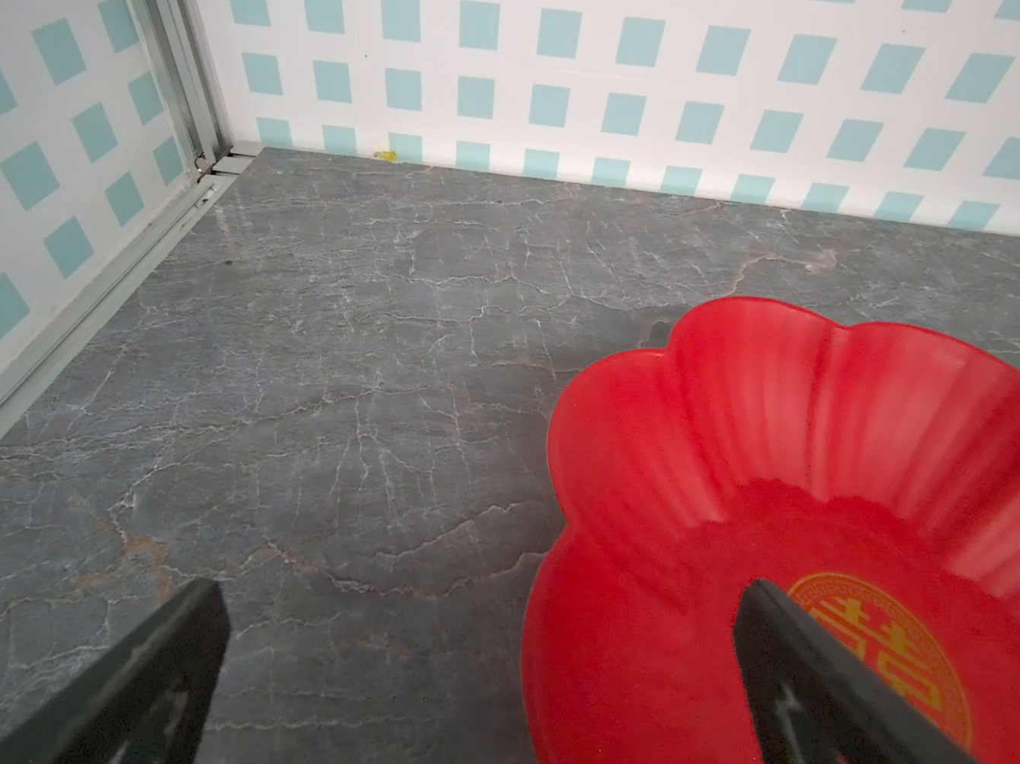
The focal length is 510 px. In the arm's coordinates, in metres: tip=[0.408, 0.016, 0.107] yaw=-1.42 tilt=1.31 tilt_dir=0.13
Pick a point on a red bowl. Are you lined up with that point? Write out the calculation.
Red bowl: at (858, 464)
Going straight down, the gripper lands at: (456, 747)
Error right in the image: about 0.176 m
Error up in the image: about 0.091 m
Image right, in the arm's axes = (cos(yaw), sin(yaw)) = (cos(-1.42), sin(-1.42)) = (0.150, -0.989)
Image up, in the arm's axes = (-sin(yaw), cos(yaw)) = (0.989, 0.150)
Move = error right * image right + error up * image up = 0.176 * (0.150, -0.989) + 0.091 * (0.989, 0.150) = (0.116, -0.160) m
Goal = tip + move = (0.408, 0.016) + (0.116, -0.160) = (0.524, -0.144) m
Length of the move = sqrt(0.116^2 + (-0.160)^2) = 0.198 m
Lined up (within 0.02 m)? 0.198 >= 0.02, so no
